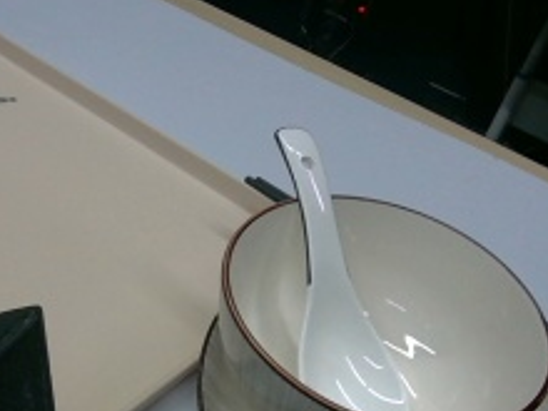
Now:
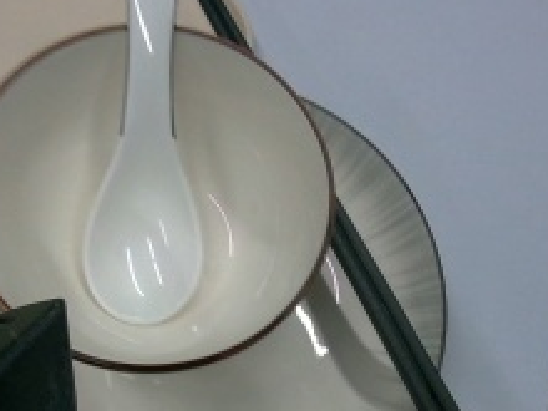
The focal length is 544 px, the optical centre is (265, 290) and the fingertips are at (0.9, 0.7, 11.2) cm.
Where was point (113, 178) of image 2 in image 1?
[310, 319]
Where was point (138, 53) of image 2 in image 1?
[312, 214]
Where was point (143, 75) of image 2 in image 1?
[319, 232]
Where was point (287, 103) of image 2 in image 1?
[443, 232]
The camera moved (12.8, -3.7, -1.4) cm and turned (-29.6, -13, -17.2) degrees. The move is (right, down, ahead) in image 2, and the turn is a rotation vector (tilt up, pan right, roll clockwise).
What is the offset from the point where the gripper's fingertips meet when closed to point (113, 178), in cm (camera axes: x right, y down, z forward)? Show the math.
Same point in image 1: (310, 319)
Lens distortion: small
With the camera's turn undone = (310, 319) rotated by (29.6, 13, 17.2) degrees = (487, 52)
Disparity in x = 487 - 113 = 374 px
Pixels from centre = 487 - 265 = 222 px
Depth = (focal length * move right - pixels from centre * move ahead) / disparity = (544 * 12.8 - 222 * (-1.4)) / 374 = (6963.2 - (-310.8)) / 374 = 7274 / 374 = 19.4 cm
Right of the camera = (x - centre x) * depth / focal length = (113 - 265) * 19.4 / 544 = -5.4 cm
Down from the camera = (y - centre y) * depth / focal length = (178 - 290) * 19.4 / 544 = -4.0 cm
From the fingertips = (right, down, depth) - fingertips = (-5.4, -4.0, 19.4) - (0.9, 0.7, 11.2) = (-6.3, -4.7, 8.2) cm
Would closing now pinch that exact spot? no
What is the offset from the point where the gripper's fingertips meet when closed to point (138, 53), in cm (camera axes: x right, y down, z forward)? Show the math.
Same point in image 1: (312, 214)
Lens distortion: small
With the camera's turn undone = (312, 214) rotated by (29.6, 13, 17.2) degrees = (549, -92)
Disparity in x = 549 - 138 = 411 px
Pixels from centre = 549 - 265 = 284 px
Depth = (focal length * move right - pixels from centre * move ahead) / disparity = (544 * 12.8 - 284 * (-1.4)) / 411 = (6963.2 - (-397.6)) / 411 = 7360.8 / 411 = 17.9 cm
Right of the camera = (x - centre x) * depth / focal length = (138 - 265) * 17.9 / 544 = -4.2 cm
Down from the camera = (y - centre y) * depth / focal length = (53 - 290) * 17.9 / 544 = -7.8 cm
From the fingertips = (right, down, depth) - fingertips = (-4.2, -7.8, 17.9) - (0.9, 0.7, 11.2) = (-5.1, -8.5, 6.7) cm
Would closing now pinch that exact spot? no
